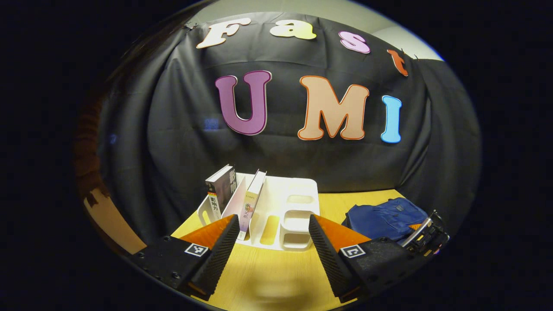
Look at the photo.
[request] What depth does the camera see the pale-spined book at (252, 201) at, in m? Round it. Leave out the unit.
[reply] 0.30
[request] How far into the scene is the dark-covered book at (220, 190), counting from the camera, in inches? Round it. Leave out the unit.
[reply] 14
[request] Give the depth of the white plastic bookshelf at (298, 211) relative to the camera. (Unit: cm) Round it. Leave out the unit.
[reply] 36
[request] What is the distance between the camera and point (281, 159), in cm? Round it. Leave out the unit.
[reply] 62
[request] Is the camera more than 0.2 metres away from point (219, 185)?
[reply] yes
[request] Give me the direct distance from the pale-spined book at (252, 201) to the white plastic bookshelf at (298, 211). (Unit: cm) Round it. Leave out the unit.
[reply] 14
